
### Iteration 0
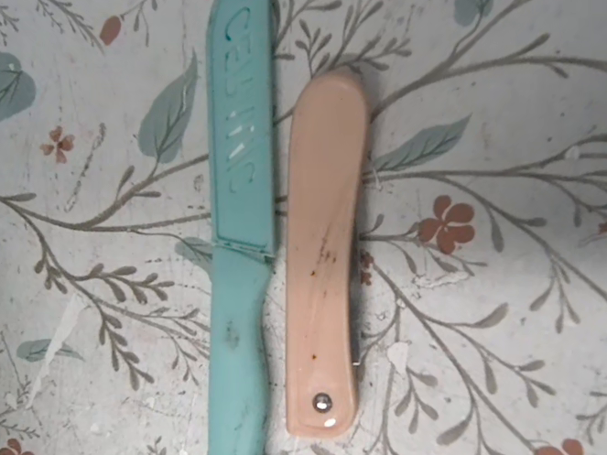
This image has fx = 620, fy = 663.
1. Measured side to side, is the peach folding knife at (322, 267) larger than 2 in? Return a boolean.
False

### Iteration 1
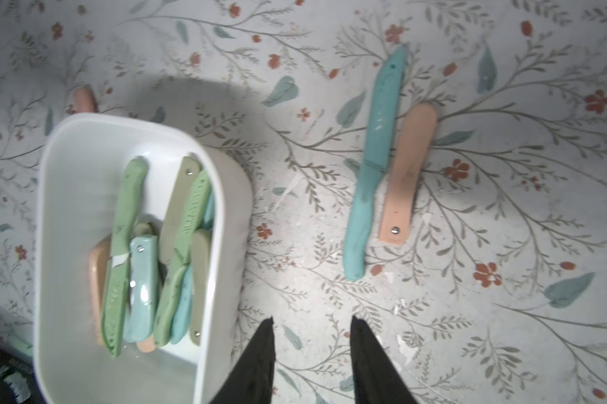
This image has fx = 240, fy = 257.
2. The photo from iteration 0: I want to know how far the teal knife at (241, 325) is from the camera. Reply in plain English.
Close to 7.4 in.
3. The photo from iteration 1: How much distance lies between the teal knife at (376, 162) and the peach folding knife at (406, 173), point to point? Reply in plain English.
It comes to 0.9 in.
